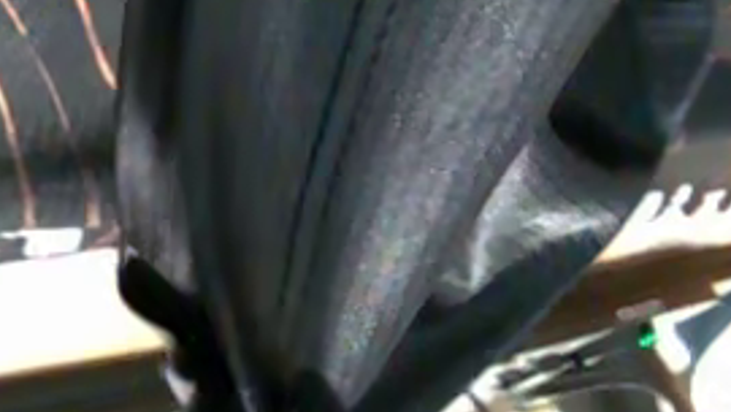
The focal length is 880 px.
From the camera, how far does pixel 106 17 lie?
0.106m

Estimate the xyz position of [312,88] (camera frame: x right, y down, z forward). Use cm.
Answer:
(-0.5, -1.1, 8.1)

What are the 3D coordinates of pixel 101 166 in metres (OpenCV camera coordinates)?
(-0.041, -0.006, 0.133)

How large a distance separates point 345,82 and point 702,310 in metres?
0.508

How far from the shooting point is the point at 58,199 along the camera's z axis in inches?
5.18

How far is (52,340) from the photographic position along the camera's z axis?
22.1cm

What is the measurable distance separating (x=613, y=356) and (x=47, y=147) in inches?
15.96

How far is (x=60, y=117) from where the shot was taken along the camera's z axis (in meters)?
0.122

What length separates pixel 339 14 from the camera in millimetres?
78

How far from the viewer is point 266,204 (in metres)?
0.084

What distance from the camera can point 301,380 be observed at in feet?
0.294

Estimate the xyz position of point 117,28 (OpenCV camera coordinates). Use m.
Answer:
(-0.032, -0.023, 0.109)

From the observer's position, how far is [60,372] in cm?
24.7

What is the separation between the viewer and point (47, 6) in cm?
10.0
